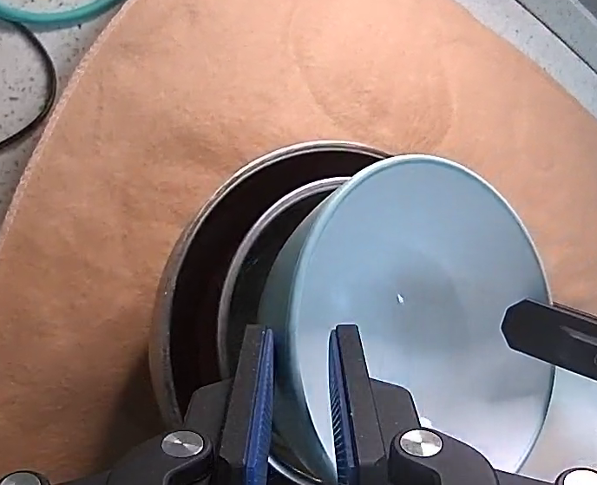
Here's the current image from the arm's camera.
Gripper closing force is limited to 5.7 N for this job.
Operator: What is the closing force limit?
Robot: The closing force limit is 5.7 N.
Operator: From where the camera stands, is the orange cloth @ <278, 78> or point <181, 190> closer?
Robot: Point <181, 190>.
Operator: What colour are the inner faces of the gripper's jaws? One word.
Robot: Blue
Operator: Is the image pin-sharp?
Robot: No, it looks slightly soft and grainy.
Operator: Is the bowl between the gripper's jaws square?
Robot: No, it's round.
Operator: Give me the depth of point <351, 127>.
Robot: 284 millimetres.
